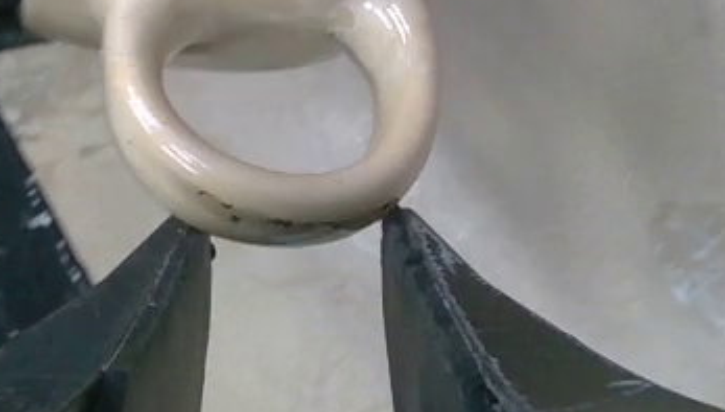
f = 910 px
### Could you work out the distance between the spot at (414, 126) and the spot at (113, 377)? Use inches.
Just about 2.6 inches.

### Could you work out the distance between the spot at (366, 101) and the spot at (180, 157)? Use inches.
Just about 7.1 inches.

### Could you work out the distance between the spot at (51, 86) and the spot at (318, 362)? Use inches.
Just about 6.2 inches.

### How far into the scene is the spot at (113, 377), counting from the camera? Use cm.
About 7.8 centimeters from the camera.

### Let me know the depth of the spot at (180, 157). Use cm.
About 11.9 centimeters from the camera.

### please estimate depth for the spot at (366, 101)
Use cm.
Roughly 29.5 centimeters.

